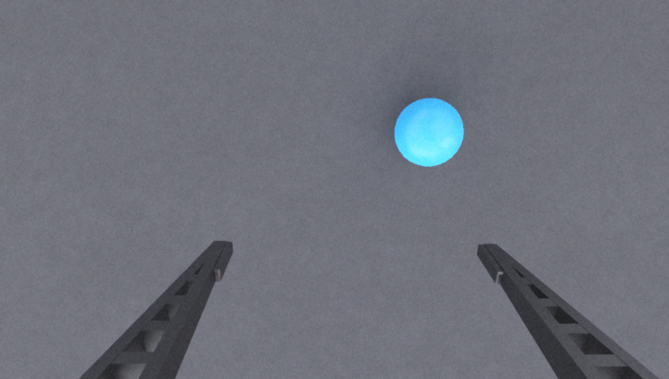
depth from camera for the ball near x=428, y=132
Give it in inches. Tell me briefly.
Looks like 9 inches.
Let me know the depth of the point at x=429, y=159. Give it in inches. Tell me briefly.
9 inches, roughly.
Report the point-to-point distance between the ball near x=428, y=132 and the point at x=410, y=270. Give it in inches. Tell me briefly.
5 inches or so.
Is the distance from the camera to the point at x=203, y=121 smaller than the distance from the camera to the point at x=445, y=317? Write 1 for yes and 0 for no.
1
Give me the range from the camera to the point at x=311, y=125. Give it in inches. Tell me briefly.
Depth: 10 inches.
